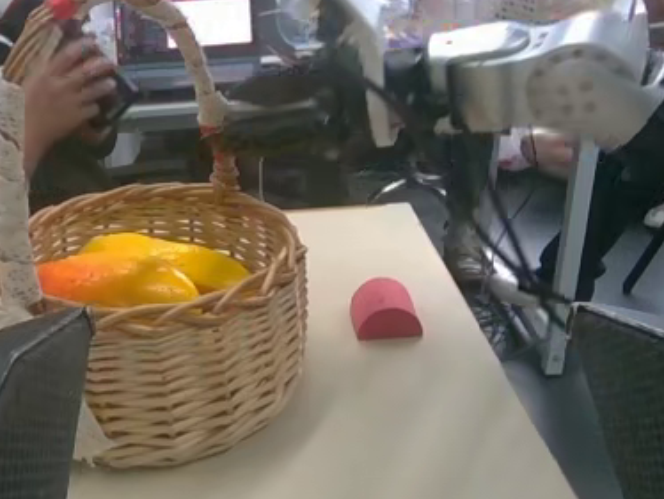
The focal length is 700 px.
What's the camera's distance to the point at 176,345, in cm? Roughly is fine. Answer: approx. 35 cm
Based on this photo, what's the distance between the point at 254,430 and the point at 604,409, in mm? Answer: approx. 339 mm
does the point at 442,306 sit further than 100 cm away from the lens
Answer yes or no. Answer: no
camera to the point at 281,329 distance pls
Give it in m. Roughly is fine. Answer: approx. 0.40 m
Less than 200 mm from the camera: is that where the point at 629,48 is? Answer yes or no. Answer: no
